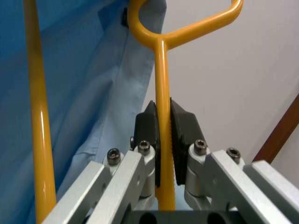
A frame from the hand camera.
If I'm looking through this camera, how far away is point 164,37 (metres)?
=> 0.141 m.
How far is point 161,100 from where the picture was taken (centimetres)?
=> 12.3 cm.
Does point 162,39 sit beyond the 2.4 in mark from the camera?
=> Yes.
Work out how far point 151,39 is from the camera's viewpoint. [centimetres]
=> 14.2 cm.
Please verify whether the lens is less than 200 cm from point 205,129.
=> Yes.
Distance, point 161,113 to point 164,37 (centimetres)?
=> 5.7 cm.
